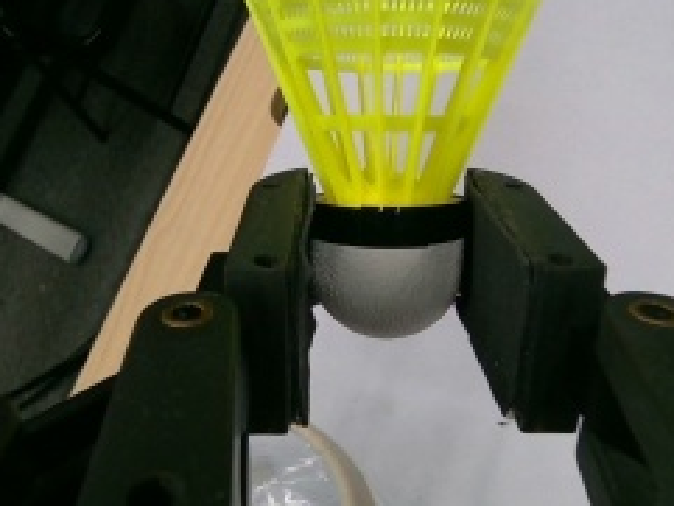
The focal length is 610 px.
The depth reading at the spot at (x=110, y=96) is 1.522 m.
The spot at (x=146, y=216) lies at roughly 1.350 m from the camera.
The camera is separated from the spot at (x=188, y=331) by 0.069 m.
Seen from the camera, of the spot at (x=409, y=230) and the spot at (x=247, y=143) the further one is the spot at (x=247, y=143).
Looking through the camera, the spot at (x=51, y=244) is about 1.414 m away.
